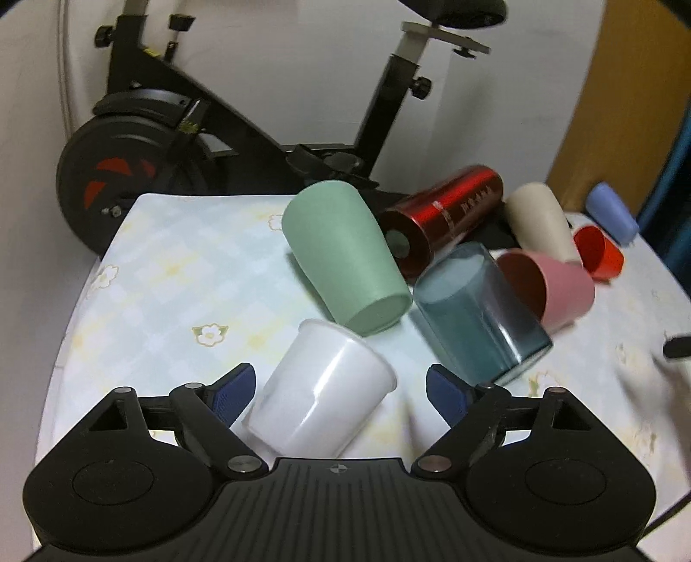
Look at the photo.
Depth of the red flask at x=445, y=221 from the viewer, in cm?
Somewhere near 24.5 centimeters.

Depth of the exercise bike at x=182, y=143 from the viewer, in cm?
Somewhere near 54.2 centimeters.

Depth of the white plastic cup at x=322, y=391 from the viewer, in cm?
Somewhere near 12.4 centimeters.

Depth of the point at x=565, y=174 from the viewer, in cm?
Somewhere near 44.6 centimeters.

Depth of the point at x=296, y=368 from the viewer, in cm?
Somewhere near 13.1 centimeters.

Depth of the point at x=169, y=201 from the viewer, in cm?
Somewhere near 31.9 centimeters.

